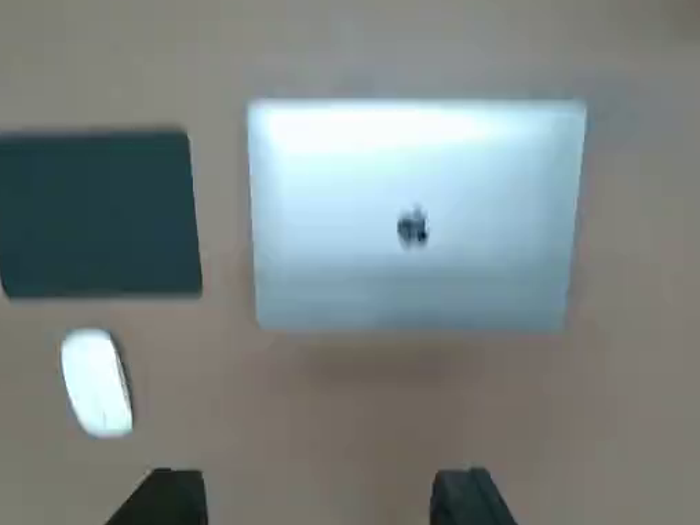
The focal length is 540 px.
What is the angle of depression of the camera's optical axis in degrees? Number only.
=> 80
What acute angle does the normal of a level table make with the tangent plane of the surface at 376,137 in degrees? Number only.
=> 89
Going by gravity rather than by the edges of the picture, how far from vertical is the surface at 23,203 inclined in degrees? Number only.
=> 89
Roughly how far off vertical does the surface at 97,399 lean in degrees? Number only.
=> 85
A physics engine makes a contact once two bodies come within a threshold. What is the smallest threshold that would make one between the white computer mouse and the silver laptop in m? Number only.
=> 0.145
